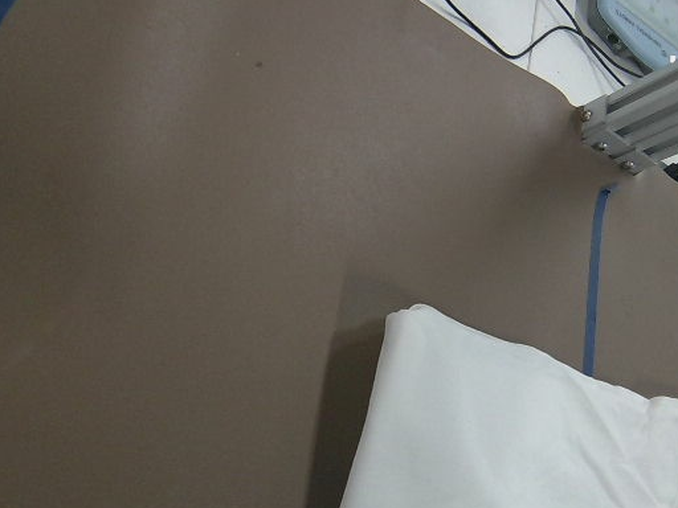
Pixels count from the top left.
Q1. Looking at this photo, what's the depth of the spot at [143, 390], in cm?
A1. 26.7 centimetres.

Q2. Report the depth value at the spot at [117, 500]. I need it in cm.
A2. 25.1 centimetres.

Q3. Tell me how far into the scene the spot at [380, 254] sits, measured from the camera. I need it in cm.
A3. 35.1 centimetres.

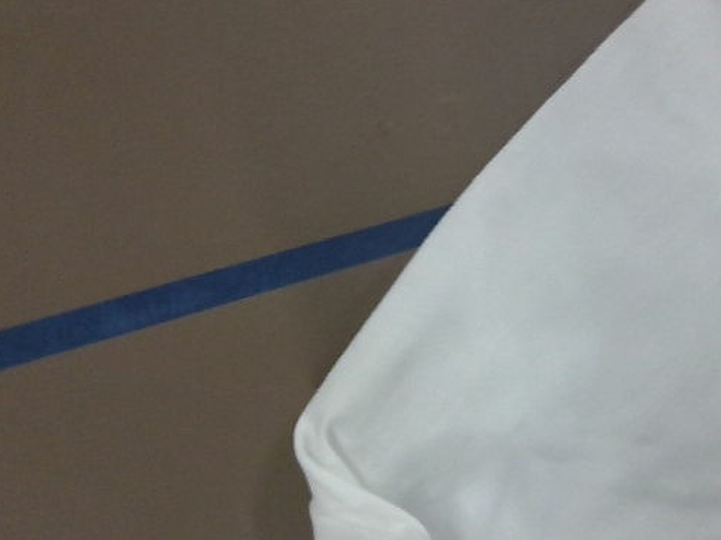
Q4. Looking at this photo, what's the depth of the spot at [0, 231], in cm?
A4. 17.9 centimetres.

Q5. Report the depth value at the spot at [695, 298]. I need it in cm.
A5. 22.9 centimetres.

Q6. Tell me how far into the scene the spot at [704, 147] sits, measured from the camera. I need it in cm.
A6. 23.4 centimetres.

